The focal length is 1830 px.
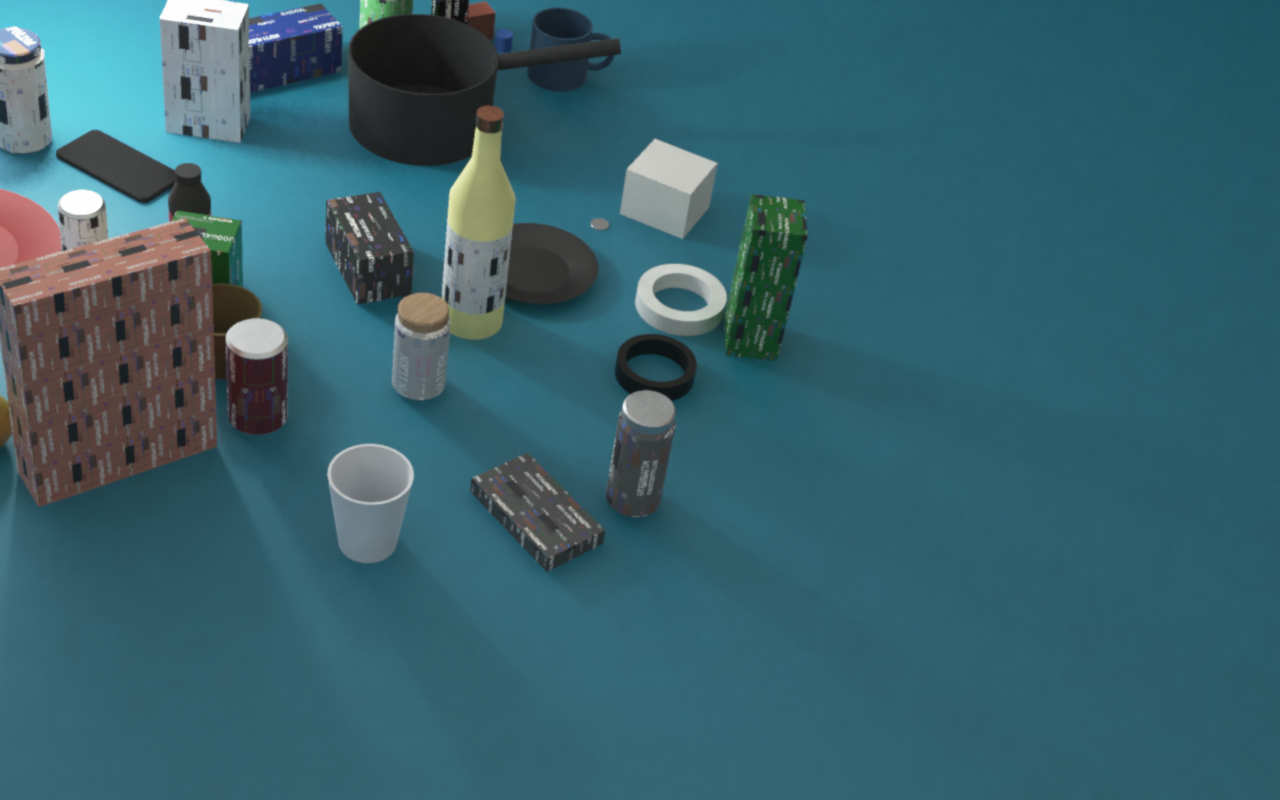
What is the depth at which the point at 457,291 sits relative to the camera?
7.114 ft

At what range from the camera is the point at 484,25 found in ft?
8.830

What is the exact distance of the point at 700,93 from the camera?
2.682 meters

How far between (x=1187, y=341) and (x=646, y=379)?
0.749m

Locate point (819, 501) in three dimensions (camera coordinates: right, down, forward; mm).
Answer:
(205, 116, 2086)

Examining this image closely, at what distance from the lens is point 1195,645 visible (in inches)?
78.66

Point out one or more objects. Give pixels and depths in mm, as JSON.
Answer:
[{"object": "cup", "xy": [369, 482], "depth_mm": 1938}]

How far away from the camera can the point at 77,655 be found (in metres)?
1.790

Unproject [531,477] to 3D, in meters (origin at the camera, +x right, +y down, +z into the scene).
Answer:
(-0.120, 0.086, 2.021)

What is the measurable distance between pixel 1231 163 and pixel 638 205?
94.6 centimetres

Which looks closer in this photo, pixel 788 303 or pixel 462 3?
pixel 788 303

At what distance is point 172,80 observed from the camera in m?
2.383

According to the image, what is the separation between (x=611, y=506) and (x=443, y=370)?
0.259 metres

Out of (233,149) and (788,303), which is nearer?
(788,303)

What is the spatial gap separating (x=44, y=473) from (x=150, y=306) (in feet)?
0.720

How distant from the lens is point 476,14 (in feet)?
8.778

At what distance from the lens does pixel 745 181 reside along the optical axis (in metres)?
2.532

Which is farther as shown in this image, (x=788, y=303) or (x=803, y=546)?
(x=788, y=303)
